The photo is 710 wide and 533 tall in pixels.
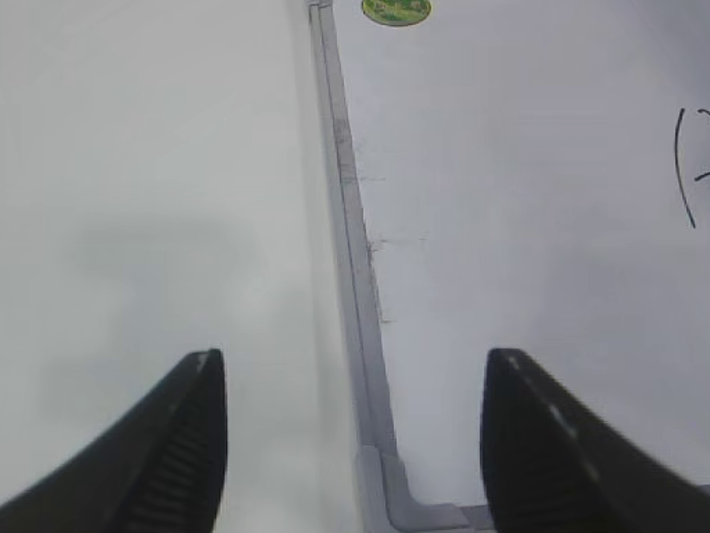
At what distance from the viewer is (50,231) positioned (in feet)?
1.312

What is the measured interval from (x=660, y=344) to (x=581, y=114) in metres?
0.177

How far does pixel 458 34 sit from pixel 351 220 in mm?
203

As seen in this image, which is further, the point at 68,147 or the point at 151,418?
the point at 68,147

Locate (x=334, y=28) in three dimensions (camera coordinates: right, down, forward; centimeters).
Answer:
(-1.6, -18.4, 51.8)

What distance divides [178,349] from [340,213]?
124mm

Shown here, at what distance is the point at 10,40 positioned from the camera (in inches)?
19.77

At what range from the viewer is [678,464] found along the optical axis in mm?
329

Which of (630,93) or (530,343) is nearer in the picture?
(530,343)

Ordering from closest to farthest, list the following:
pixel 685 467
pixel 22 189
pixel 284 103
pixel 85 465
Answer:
pixel 85 465 → pixel 685 467 → pixel 22 189 → pixel 284 103

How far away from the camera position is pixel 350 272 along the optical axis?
38.6cm

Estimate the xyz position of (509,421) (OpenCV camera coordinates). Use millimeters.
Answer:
(23, 23, 104)

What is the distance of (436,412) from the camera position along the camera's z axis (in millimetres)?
339

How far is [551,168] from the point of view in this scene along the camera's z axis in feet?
1.434

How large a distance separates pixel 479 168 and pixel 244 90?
0.176m

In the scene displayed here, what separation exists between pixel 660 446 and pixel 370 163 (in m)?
0.225

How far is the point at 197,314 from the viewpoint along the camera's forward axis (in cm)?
37.1

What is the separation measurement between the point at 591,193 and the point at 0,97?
400 mm

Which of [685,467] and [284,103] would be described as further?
[284,103]

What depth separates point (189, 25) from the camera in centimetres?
52.1

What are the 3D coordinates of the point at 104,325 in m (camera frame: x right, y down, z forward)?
(-0.133, 0.031, 0.365)

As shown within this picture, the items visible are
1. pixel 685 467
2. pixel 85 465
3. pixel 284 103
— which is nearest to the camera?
pixel 85 465

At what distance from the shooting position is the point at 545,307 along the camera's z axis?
377mm
